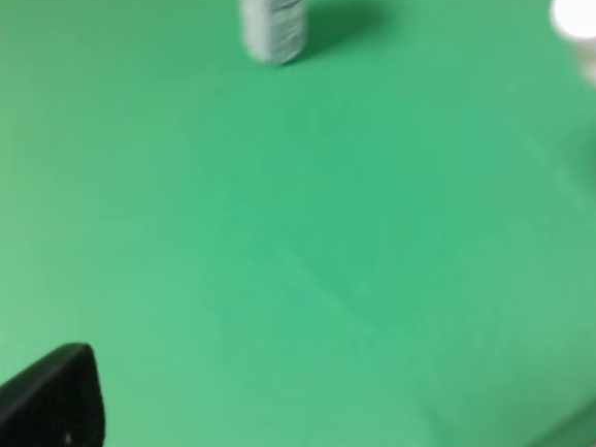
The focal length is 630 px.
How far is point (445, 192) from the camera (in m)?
0.530
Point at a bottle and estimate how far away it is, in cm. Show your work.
Location: (273, 1)
Edges: (242, 20), (306, 20)
Size in pixels = 306 - 242 = 64 px
Actual size ~ 5.3 cm
Distance from the camera = focal length * actual size / size in pixels = 630 * 5.3 / 64 = 52.2 cm
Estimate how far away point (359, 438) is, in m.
0.465
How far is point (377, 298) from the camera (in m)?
0.496
